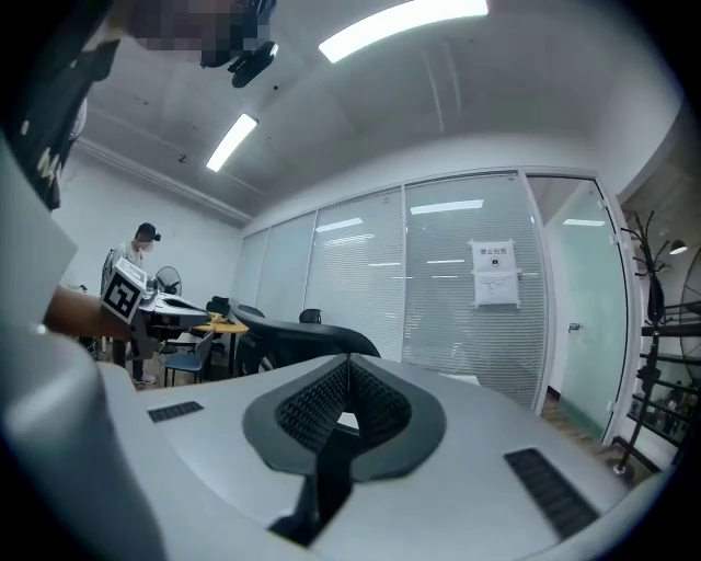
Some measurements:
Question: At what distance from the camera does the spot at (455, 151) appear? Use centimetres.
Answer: ~118.8 centimetres

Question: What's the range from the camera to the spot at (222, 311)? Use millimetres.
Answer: ~2419 millimetres

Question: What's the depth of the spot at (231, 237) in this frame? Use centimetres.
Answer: ~271.7 centimetres

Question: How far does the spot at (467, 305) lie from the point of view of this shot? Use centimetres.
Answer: ~102.0 centimetres

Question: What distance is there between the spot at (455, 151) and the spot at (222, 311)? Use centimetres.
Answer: ~388.0 centimetres

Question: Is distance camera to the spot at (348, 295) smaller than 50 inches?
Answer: No

